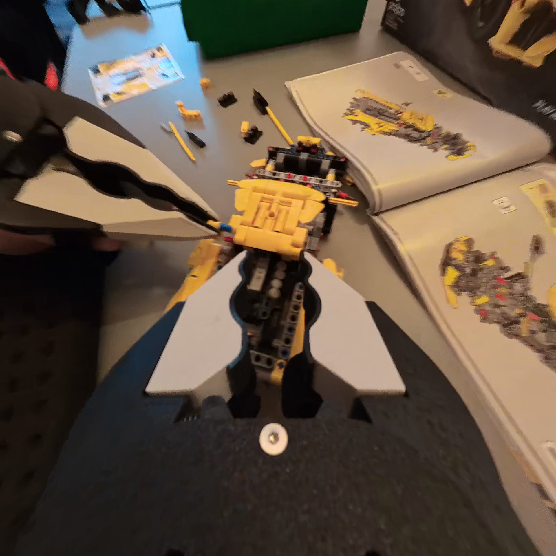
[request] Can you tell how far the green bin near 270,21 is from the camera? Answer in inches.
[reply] It's roughly 13.9 inches from the lens.
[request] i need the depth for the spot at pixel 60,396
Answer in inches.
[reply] 6.9 inches, roughly.
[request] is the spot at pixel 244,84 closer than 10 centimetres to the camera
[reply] Nope
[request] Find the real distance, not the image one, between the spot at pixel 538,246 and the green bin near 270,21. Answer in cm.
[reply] I get 45.8 centimetres.
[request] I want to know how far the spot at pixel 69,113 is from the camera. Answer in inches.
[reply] Estimated at 5.6 inches.
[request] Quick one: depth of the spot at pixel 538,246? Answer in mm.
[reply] It's roughly 208 millimetres from the lens.
